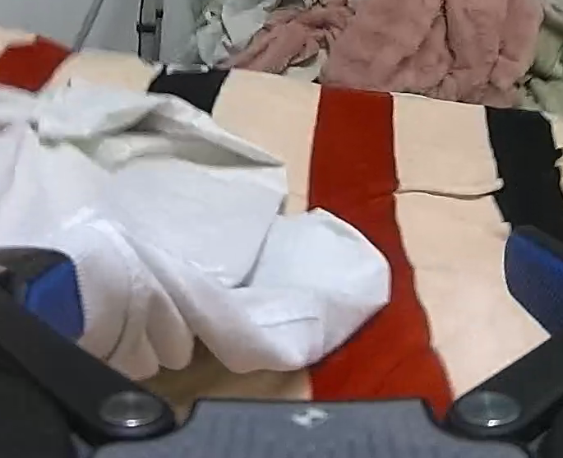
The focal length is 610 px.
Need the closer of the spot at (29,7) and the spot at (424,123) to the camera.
The spot at (424,123) is nearer the lens.

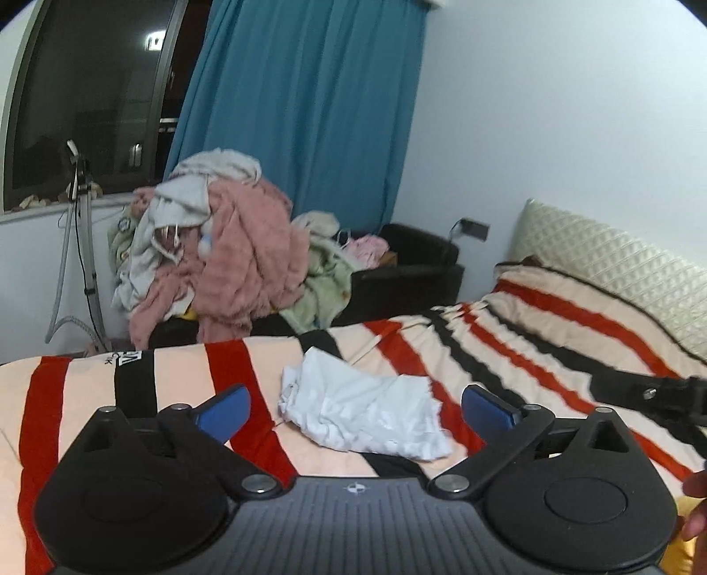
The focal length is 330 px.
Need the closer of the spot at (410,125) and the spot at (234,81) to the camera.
The spot at (234,81) is nearer the lens.

